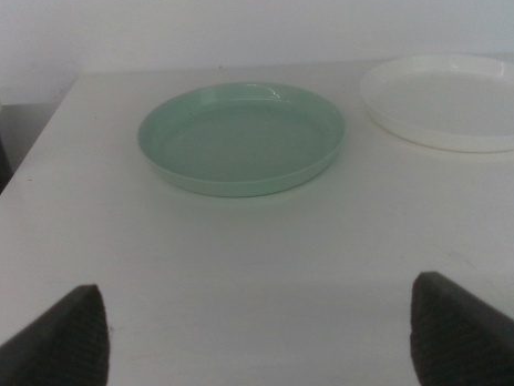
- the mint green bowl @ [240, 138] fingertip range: 366 mm
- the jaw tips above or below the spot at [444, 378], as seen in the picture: above
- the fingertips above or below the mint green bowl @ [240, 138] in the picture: below
